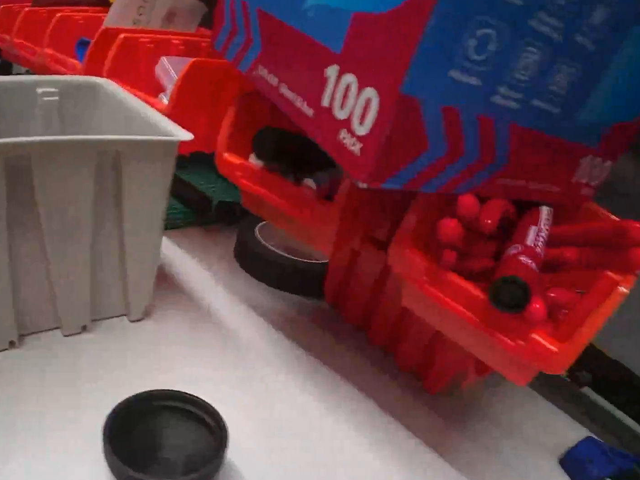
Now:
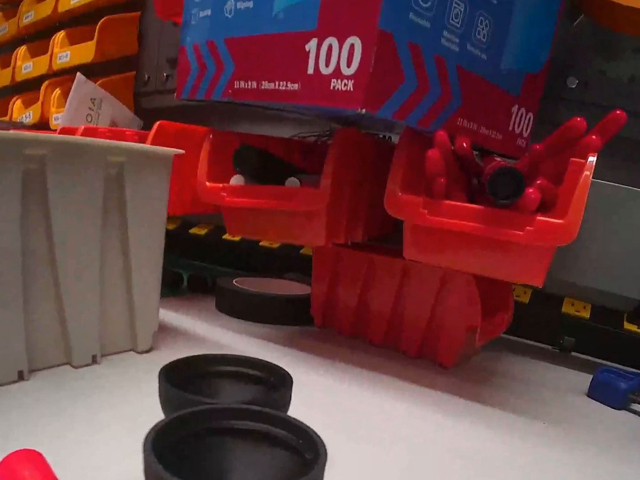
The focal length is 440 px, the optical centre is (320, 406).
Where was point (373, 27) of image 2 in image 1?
[395, 88]
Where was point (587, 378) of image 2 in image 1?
[573, 437]
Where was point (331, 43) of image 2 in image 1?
[350, 82]
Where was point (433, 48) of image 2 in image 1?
[479, 109]
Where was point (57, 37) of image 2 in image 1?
out of view
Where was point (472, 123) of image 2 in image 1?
[519, 180]
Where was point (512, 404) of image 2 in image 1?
[469, 459]
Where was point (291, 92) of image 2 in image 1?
[305, 116]
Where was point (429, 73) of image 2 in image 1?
[466, 136]
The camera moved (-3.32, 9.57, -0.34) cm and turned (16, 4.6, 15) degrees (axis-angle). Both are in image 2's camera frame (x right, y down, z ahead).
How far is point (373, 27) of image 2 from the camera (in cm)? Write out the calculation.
Same point in image 1: (395, 88)
Lens distortion: too large to triangulate
Estimated depth ≈ 16.8 cm
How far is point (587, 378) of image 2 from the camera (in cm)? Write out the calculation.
Same point in image 1: (573, 437)
Lens distortion: too large to triangulate
Estimated depth ≈ 37.0 cm
